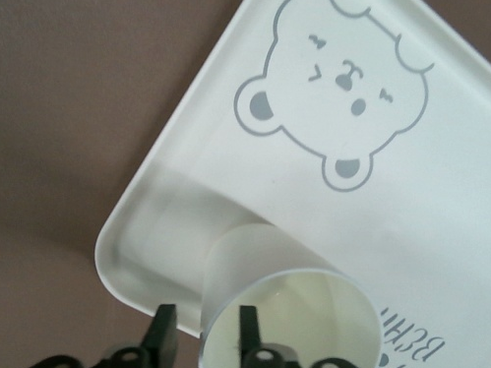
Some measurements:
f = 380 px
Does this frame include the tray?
yes
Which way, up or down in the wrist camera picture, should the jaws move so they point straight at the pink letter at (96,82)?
I don't see any pink letter in this image.
